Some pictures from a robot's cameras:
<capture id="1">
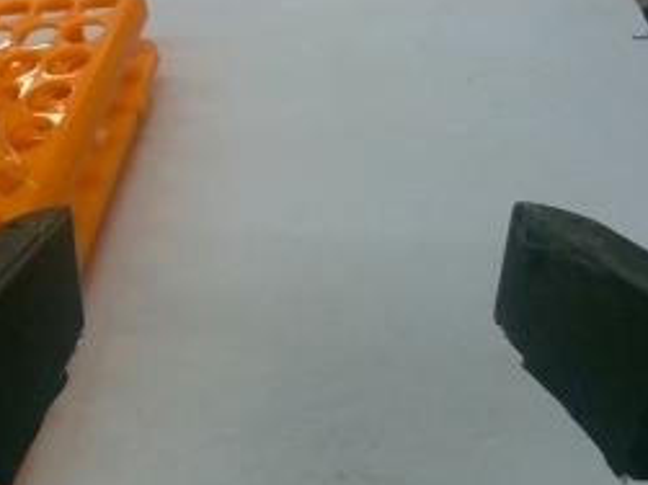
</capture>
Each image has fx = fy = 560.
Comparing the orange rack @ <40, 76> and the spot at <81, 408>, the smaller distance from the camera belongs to the spot at <81, 408>.
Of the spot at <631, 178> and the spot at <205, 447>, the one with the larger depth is the spot at <631, 178>.
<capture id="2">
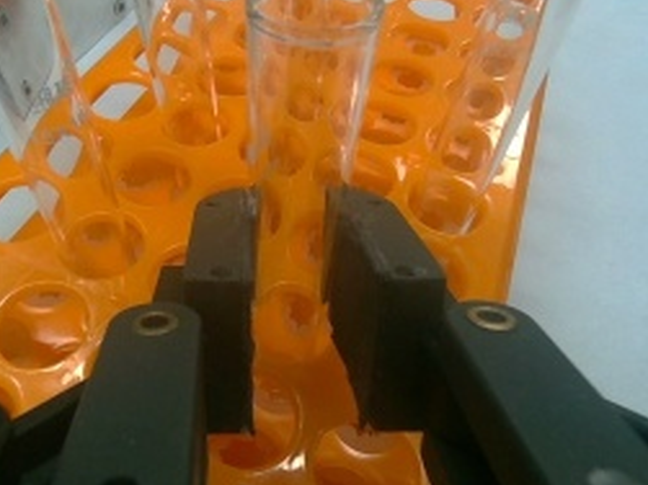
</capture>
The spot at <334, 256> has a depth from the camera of 9.3 centimetres.
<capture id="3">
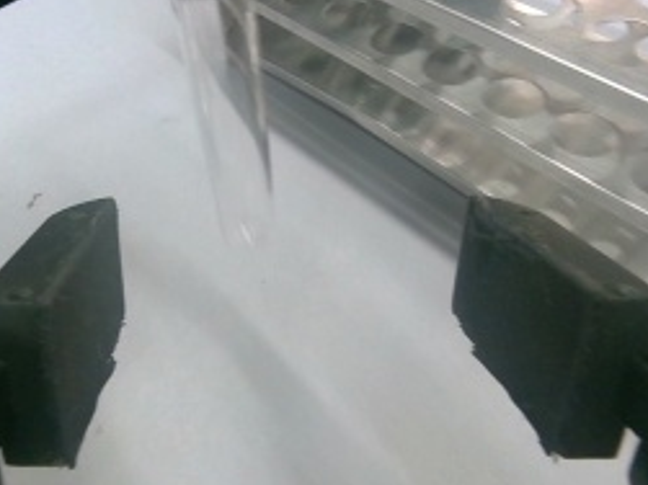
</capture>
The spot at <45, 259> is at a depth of 7.6 centimetres.
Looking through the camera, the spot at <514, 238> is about 9.1 centimetres away.
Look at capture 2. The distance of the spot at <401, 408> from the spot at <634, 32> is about 28.7 centimetres.
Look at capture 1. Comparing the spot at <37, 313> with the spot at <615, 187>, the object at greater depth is the spot at <615, 187>.
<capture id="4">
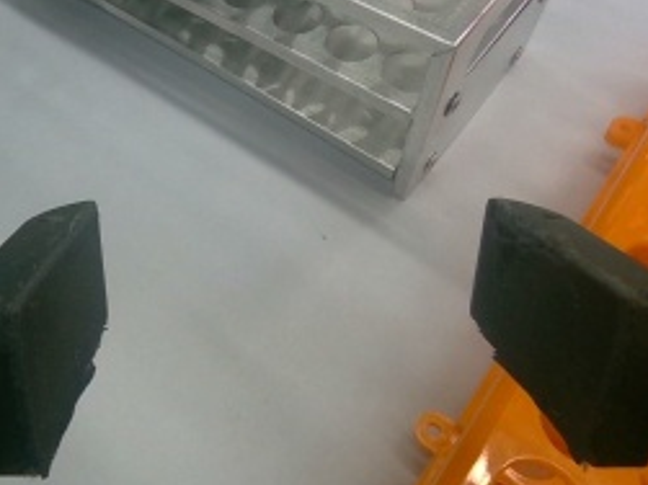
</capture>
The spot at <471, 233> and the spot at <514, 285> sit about 12.3 centimetres from each other.
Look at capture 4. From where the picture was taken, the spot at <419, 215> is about 21.4 centimetres away.
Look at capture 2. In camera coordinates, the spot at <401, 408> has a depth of 8.3 centimetres.
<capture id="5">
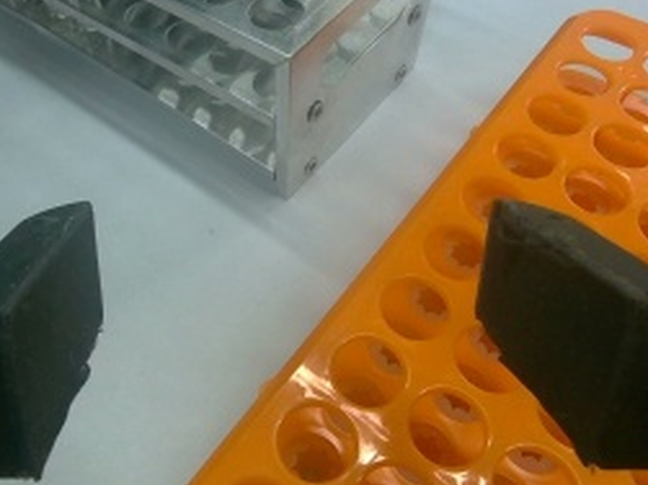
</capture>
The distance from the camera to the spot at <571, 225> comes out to 9.2 centimetres.
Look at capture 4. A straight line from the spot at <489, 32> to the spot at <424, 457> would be 13.4 centimetres long.
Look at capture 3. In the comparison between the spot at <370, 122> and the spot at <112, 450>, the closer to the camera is the spot at <112, 450>.
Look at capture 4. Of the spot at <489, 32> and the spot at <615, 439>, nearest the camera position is the spot at <615, 439>.
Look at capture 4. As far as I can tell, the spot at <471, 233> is 21.2 centimetres from the camera.
